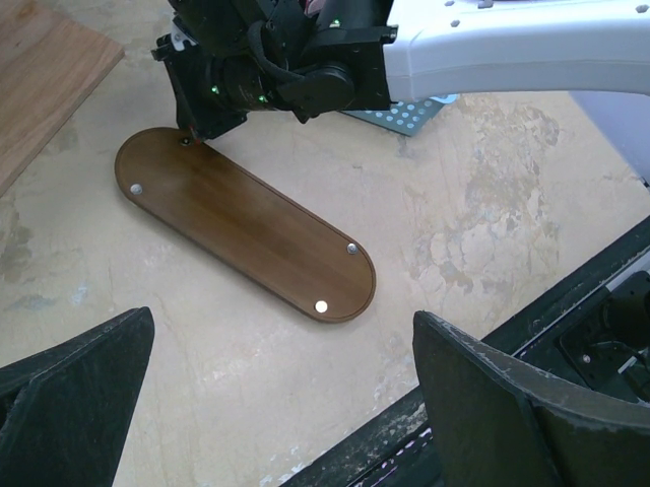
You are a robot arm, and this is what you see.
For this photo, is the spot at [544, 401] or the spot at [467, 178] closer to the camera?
the spot at [544, 401]
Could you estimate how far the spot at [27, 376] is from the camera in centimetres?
roughly 8.3cm
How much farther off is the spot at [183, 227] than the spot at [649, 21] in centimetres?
roughly 20.9cm
